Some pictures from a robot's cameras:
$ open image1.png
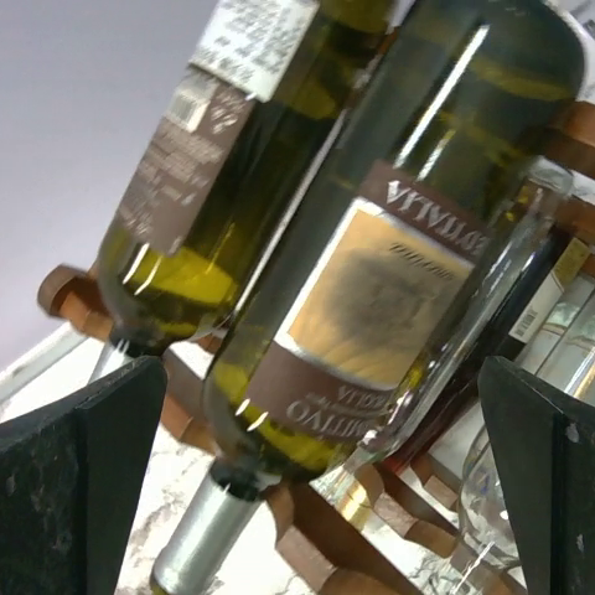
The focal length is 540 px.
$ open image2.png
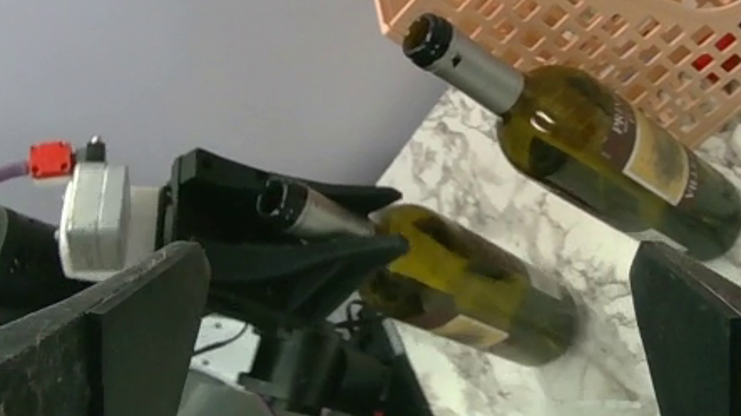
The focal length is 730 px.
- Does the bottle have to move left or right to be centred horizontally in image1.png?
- Left.
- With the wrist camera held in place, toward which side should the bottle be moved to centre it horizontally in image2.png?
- Left.
